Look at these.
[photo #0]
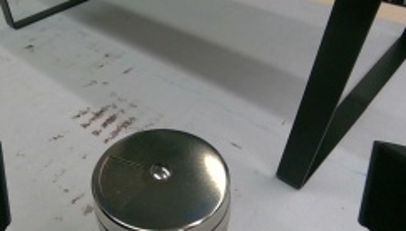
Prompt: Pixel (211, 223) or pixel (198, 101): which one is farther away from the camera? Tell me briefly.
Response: pixel (198, 101)

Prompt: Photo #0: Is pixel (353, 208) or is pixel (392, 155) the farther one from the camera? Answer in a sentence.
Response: Pixel (353, 208) is further.

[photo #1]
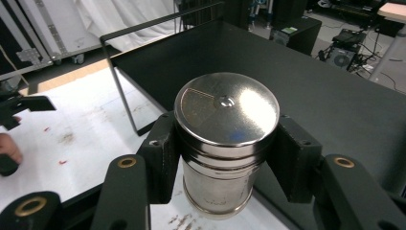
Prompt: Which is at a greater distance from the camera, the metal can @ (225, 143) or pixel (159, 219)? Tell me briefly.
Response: pixel (159, 219)

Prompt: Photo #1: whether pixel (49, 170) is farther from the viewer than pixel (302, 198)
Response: yes

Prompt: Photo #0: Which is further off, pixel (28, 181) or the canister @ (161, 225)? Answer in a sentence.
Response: Pixel (28, 181), it's more distant.

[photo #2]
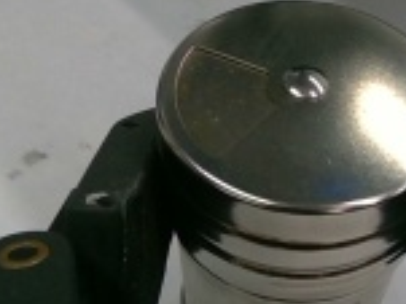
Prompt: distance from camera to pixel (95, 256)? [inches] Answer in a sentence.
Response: It's about 3 in away.

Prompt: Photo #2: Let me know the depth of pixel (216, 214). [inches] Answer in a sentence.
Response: Pixel (216, 214) sits about 3 in away.

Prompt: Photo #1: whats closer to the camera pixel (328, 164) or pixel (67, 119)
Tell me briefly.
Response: pixel (328, 164)

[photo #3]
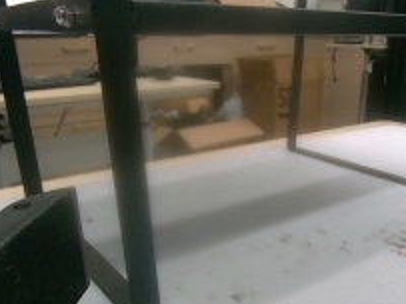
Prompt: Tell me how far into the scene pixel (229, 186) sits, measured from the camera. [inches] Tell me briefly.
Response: 16 in, roughly.

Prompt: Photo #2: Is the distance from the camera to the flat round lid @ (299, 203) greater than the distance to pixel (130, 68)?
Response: no

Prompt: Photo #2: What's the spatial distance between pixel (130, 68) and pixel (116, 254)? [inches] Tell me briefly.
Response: Around 8 in, point to point.

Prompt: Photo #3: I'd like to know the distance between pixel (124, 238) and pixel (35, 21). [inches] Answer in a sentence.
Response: The distance is about 5 in.

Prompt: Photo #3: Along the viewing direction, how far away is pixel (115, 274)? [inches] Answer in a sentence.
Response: It's about 9 in away.

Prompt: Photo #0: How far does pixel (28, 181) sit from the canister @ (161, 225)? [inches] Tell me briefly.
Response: Straight line: 5 in.

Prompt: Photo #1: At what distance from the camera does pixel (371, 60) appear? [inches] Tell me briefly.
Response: Close to 68 in.

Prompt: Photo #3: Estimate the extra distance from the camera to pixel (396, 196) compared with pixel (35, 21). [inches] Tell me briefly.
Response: 5 in behind.

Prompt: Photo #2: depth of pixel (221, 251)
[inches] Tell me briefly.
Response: Depth: 3 in.

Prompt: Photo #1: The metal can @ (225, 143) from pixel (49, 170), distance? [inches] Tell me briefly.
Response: approx 15 in

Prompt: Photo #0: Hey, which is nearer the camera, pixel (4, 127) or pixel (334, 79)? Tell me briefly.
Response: pixel (334, 79)

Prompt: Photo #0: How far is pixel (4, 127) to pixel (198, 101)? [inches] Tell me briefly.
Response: Approximately 5 in.

